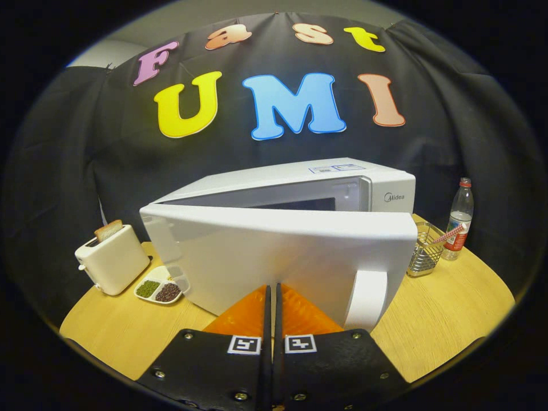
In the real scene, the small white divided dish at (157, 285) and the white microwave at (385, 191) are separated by 53.1 cm, point to point.
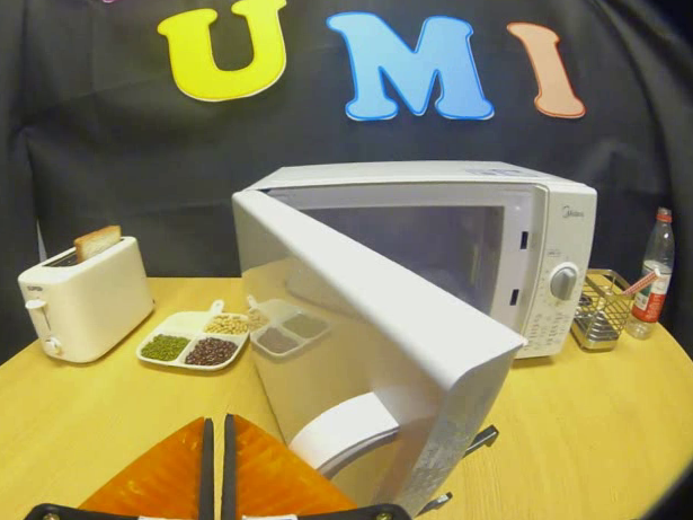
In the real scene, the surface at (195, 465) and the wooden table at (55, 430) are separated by 36.0 cm, point to point.
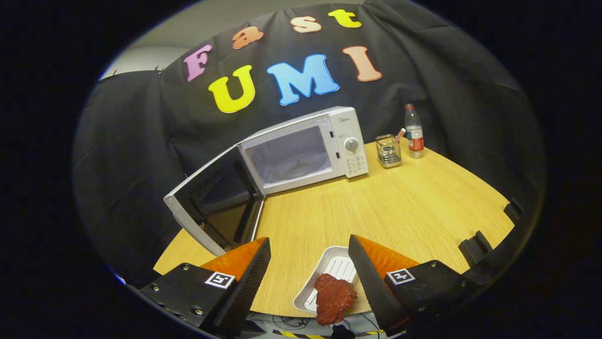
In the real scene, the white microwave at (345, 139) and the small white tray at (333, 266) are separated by 36.7 cm, point to point.
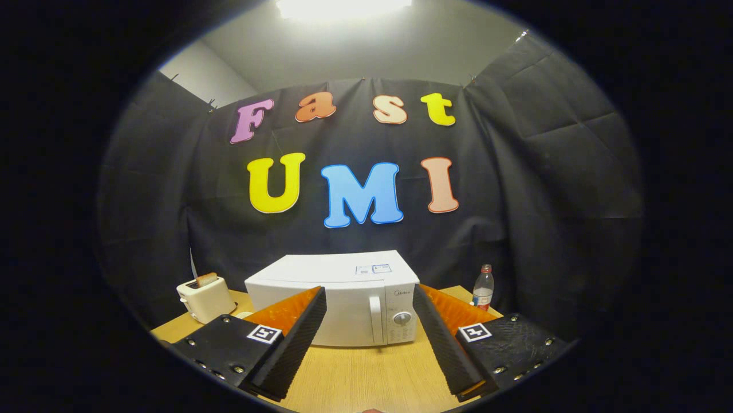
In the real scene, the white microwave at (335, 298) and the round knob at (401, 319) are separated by 14.8 cm, point to point.
